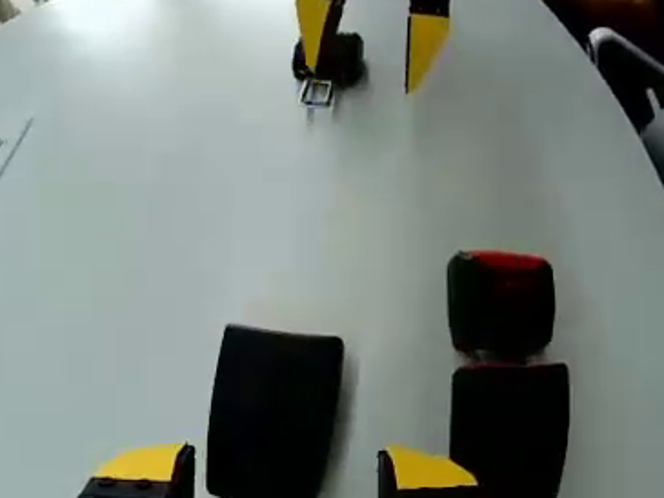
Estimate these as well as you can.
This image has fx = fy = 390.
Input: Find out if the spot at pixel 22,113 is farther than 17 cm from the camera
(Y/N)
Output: Y
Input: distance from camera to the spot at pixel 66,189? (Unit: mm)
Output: 228
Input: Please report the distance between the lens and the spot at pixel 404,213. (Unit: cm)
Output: 21.0
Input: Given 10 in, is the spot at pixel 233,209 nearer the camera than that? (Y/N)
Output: Y
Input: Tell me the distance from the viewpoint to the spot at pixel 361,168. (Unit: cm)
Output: 22.6
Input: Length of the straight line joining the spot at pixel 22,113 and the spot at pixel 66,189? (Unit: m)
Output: 0.173
